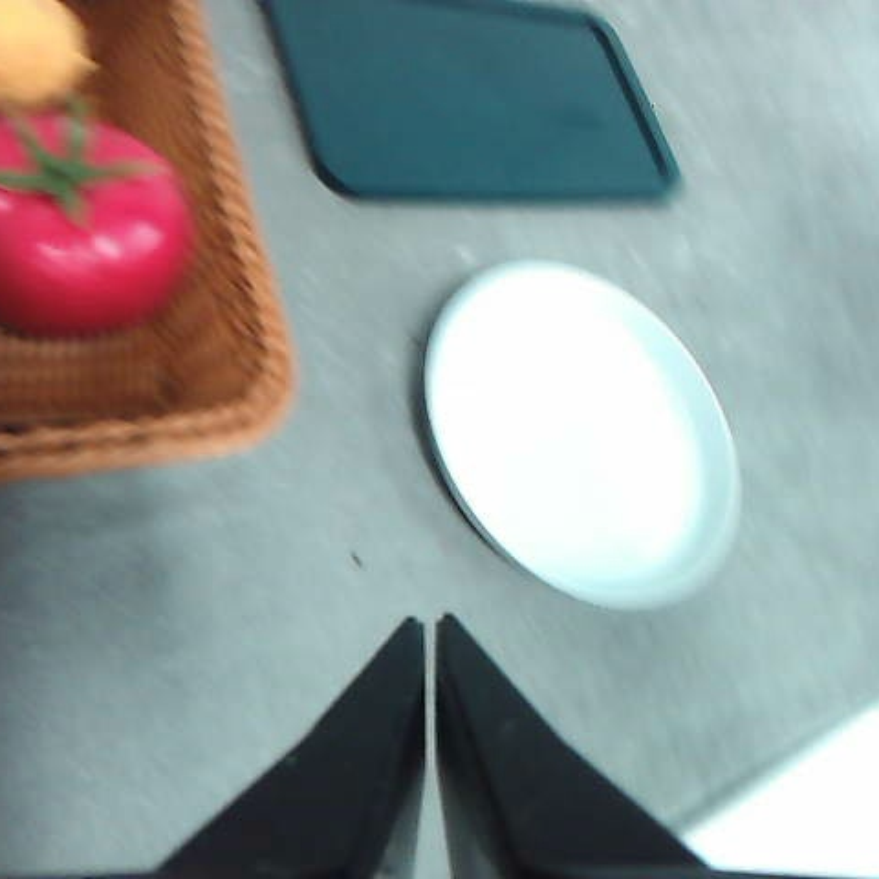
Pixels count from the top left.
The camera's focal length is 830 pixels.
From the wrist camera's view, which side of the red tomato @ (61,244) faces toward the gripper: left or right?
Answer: Right
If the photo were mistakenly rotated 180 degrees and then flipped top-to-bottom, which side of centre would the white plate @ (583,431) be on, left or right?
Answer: Left
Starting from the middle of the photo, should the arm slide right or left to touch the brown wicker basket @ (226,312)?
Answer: Left
